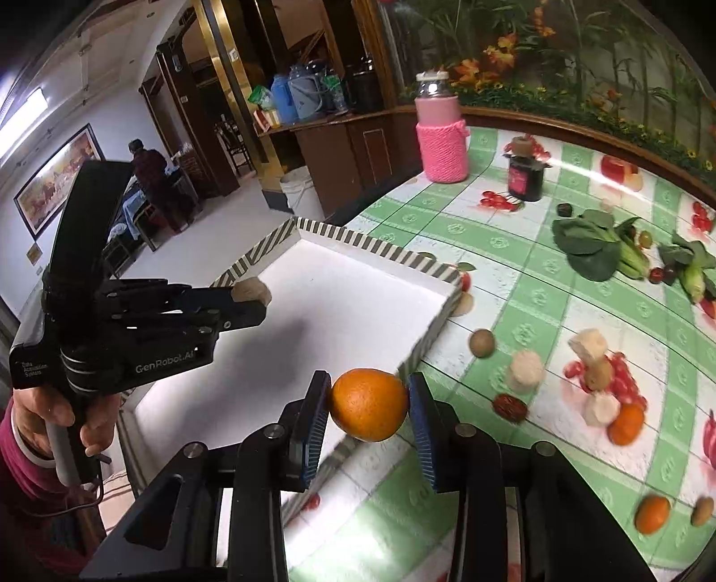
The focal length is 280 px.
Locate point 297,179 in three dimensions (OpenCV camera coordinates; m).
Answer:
(-0.468, -0.891, 1.722)

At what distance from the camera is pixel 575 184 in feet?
1.101

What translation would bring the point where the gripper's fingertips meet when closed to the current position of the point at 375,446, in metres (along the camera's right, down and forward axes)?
(0.006, 0.061, 0.049)

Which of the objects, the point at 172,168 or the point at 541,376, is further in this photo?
the point at 172,168

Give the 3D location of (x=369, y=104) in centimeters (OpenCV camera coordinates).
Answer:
(2.2, -101.2, 109.3)

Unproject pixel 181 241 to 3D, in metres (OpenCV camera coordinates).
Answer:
(-2.074, -0.748, 2.534)

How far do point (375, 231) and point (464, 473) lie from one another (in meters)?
0.326

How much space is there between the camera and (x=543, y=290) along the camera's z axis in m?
0.231

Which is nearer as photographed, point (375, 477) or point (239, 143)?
point (375, 477)

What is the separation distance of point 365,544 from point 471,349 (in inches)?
6.45

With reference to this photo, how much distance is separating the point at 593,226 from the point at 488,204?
0.154 meters

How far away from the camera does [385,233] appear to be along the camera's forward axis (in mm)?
344

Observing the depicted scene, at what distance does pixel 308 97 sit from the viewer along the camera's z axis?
3.694 feet

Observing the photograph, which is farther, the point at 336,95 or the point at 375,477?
the point at 336,95

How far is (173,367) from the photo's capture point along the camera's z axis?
104 mm

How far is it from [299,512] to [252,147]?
236.7cm

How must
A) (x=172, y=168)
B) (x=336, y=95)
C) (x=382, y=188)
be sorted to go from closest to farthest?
(x=382, y=188) < (x=336, y=95) < (x=172, y=168)

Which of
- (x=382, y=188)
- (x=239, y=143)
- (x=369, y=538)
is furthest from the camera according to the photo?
(x=239, y=143)

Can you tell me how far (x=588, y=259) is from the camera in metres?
0.227

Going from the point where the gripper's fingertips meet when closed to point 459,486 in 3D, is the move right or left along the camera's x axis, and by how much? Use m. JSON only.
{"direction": "right", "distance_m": 0.024}

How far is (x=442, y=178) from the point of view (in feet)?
1.302

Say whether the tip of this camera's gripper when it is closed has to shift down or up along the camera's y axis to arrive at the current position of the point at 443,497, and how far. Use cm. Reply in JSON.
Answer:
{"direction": "down", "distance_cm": 8.7}

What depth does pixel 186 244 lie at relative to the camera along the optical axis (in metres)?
2.436

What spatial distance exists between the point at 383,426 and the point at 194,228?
3.408 m

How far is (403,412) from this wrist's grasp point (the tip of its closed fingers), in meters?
0.028

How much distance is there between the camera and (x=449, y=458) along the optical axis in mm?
67

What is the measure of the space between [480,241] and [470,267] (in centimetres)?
4.9
